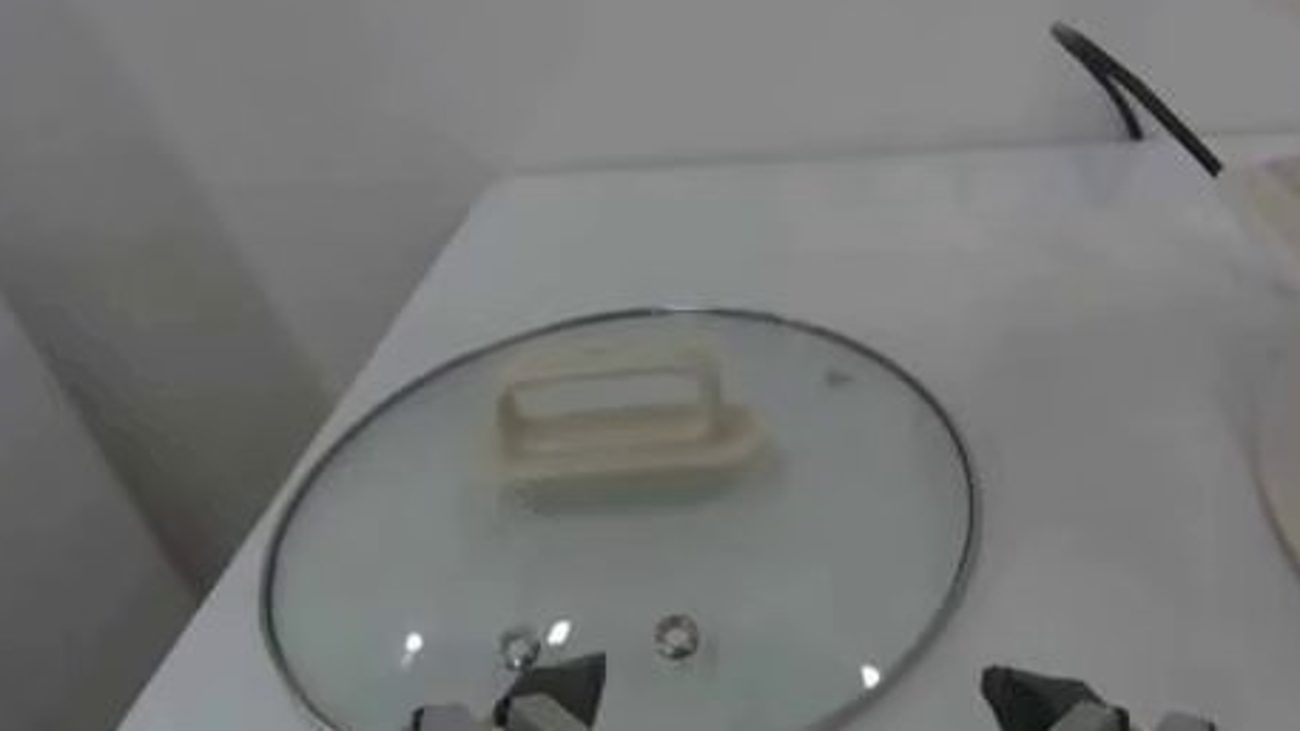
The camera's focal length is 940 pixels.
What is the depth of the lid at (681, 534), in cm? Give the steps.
True size ≈ 27.4 cm
Opposite edges: (272, 548), (977, 525)
Apparent size = sqrt((977 - 272)^2 + (548 - 525)^2) = 705 px
Depth = focal length * true size / apparent size = 940 * 27.4 / 705 = 36.5 cm
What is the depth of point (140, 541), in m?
0.671
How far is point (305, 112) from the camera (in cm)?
63.2
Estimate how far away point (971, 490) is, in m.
0.368
